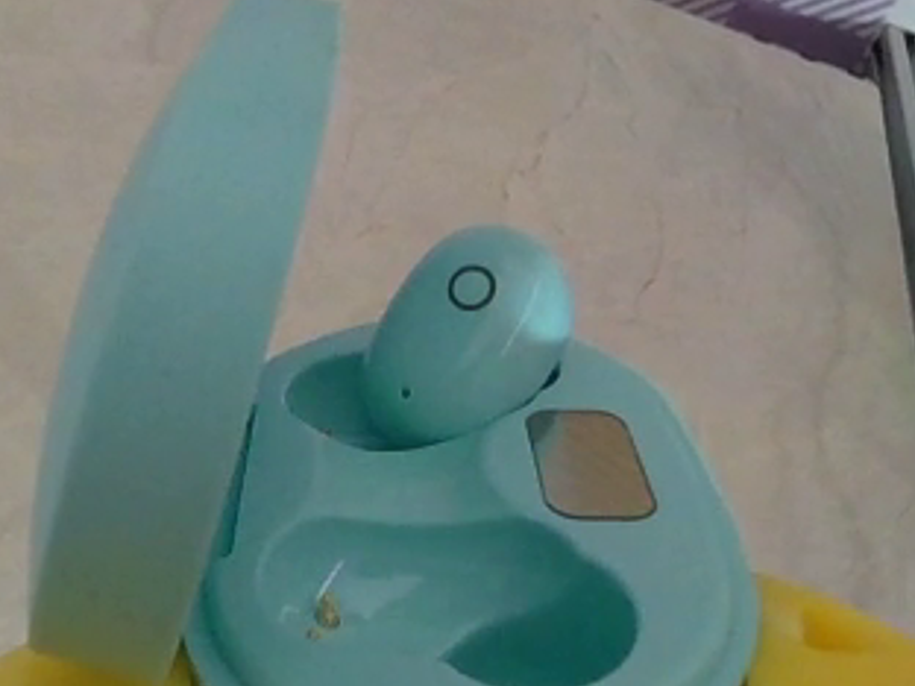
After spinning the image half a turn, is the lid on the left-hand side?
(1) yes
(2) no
(2) no
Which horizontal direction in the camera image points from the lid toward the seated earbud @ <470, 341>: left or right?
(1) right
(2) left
(1) right
